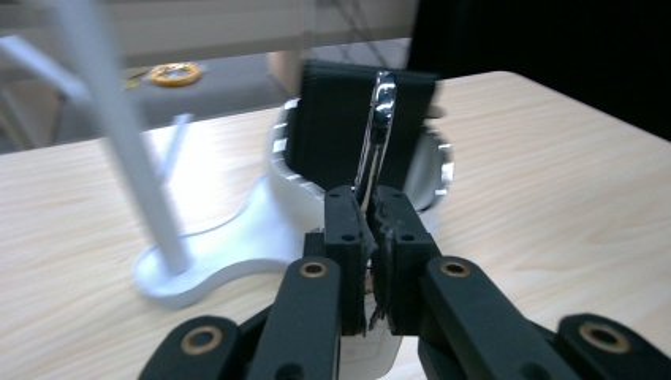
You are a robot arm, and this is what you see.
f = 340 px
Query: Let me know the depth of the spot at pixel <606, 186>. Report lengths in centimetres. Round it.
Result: about 38 cm
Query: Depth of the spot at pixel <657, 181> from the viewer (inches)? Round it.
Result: about 15 in
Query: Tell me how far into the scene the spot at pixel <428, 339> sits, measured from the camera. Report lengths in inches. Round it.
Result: about 3 in
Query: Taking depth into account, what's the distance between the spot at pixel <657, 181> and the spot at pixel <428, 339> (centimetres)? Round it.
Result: about 47 cm
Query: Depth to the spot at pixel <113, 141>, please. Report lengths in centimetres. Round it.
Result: about 17 cm
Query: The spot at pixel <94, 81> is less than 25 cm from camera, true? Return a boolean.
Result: true
